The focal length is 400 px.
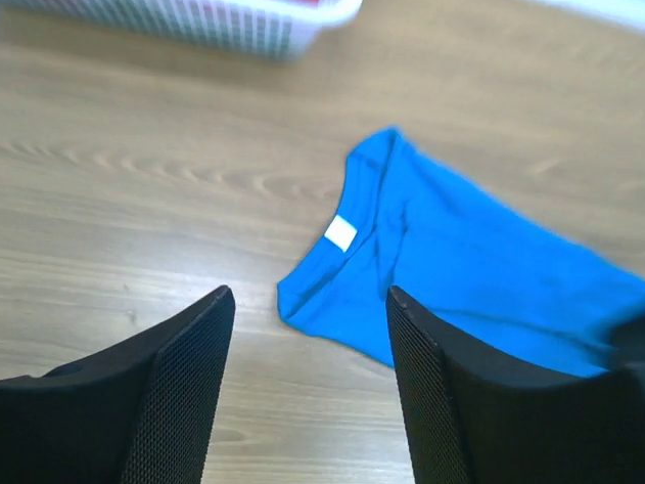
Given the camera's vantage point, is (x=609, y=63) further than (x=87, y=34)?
Yes

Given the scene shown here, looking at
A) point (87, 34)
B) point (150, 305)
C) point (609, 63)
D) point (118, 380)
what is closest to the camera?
point (118, 380)

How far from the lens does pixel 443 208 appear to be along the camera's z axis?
390 millimetres

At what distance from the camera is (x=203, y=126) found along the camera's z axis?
36.6cm

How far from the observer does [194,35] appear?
359 mm

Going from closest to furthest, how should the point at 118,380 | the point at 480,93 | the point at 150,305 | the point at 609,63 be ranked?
1. the point at 118,380
2. the point at 150,305
3. the point at 480,93
4. the point at 609,63

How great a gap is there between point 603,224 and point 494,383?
464 millimetres

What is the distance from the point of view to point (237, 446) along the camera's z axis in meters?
0.31

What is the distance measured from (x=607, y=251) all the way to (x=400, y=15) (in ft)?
1.12

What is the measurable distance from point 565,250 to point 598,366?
11.7 cm

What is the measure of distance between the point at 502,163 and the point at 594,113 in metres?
0.15

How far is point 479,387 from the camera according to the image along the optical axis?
0.06 meters

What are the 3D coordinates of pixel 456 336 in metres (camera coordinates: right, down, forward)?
(0.032, 0.023, 0.095)

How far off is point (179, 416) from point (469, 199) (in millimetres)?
362

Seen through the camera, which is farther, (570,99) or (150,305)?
(570,99)

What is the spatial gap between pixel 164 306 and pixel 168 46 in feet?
0.80

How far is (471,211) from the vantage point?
39.5cm

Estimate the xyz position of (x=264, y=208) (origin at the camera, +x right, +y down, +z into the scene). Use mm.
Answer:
(-52, -30, 359)

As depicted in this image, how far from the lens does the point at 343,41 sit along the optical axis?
1.369 feet

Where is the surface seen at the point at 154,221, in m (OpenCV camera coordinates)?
(-0.142, -0.017, 0.338)

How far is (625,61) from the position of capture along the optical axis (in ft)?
1.61

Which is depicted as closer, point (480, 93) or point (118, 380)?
point (118, 380)

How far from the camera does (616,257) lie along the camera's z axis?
16.65 inches
